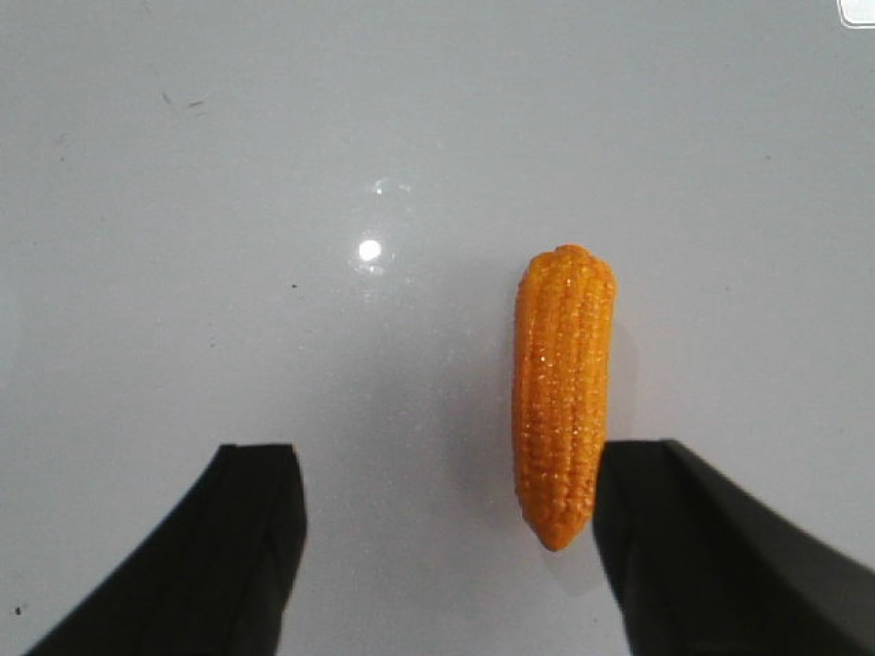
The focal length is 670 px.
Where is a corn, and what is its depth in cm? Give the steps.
Location: (566, 287)
Endpoints: (548, 548), (569, 245)
Span in pixels = √((569 - 548)² + (548 - 245)²) = 304 px
Physical span ≈ 13.7 cm
Depth = focal length × physical span / span in pixels = 670 × 13.7 / 304 = 30.2 cm
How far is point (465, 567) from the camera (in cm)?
30.8
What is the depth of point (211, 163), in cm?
42.4
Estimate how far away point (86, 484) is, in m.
0.34
